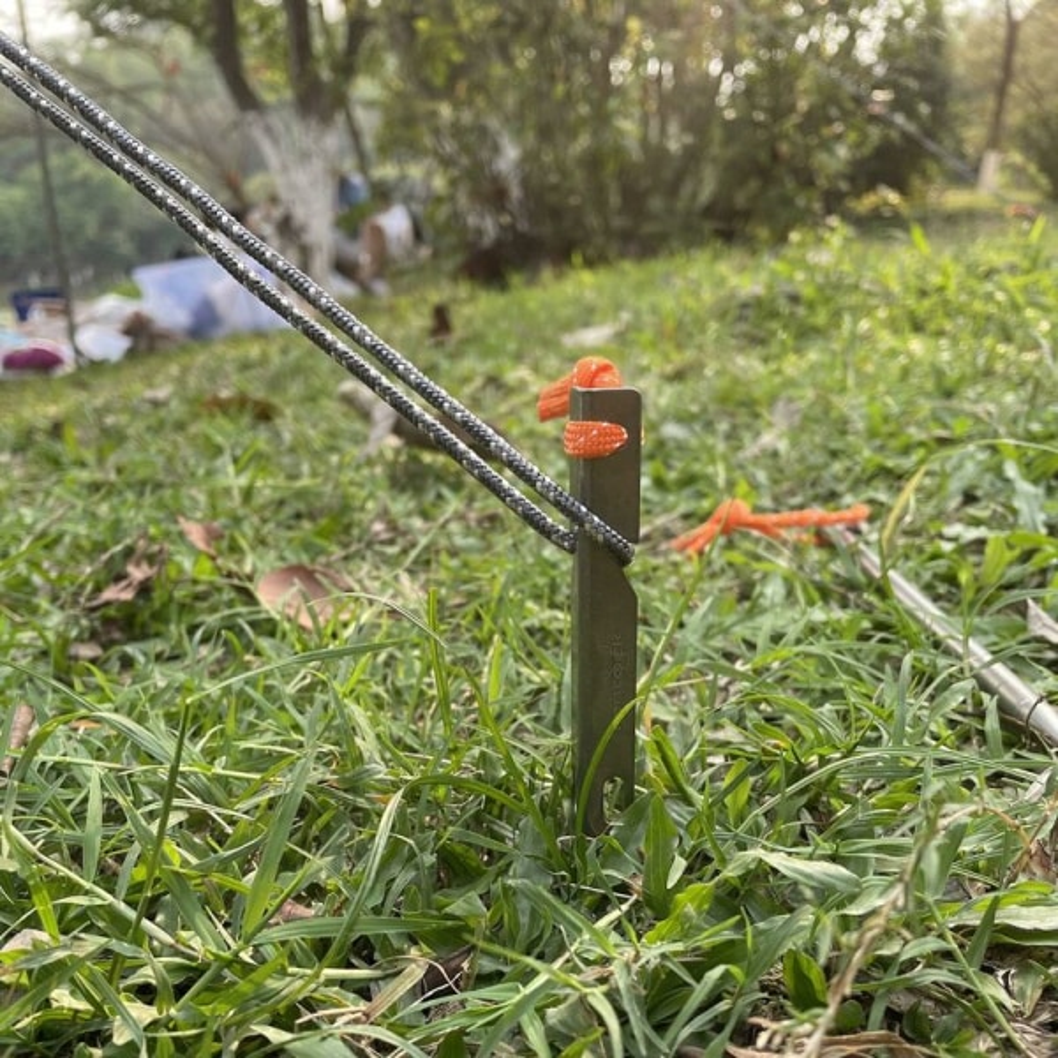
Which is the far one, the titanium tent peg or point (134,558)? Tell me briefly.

Farther: point (134,558)

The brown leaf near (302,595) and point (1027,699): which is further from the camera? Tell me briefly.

The brown leaf near (302,595) is deeper.

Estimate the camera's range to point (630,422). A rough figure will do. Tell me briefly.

Maybe 46cm.

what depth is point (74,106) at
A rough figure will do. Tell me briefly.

Approximately 45cm.

